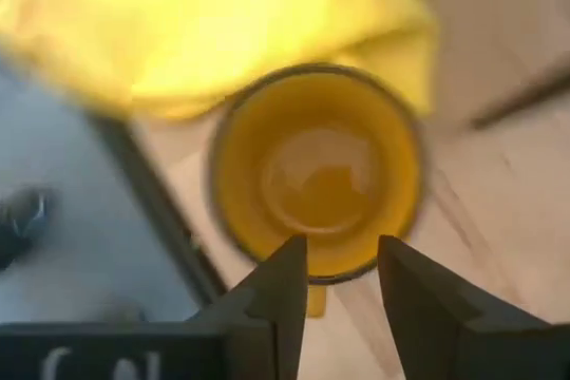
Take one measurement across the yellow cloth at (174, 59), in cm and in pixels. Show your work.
Physical size ~ 28.4 cm
Edges: (18, 59), (433, 59)
Size in pixels = 433 - 18 = 415 px
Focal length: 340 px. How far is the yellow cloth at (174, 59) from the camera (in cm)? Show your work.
Depth = focal length * physical size / size in pixels = 340 * 28.4 / 415 = 23.3 cm
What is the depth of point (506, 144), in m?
0.258
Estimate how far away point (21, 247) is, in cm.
28.4
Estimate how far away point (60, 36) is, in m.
0.232
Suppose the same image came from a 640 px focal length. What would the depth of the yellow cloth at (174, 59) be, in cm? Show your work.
Depth = focal length * physical size / size in pixels = 640 * 28.4 / 415 = 43.8 cm
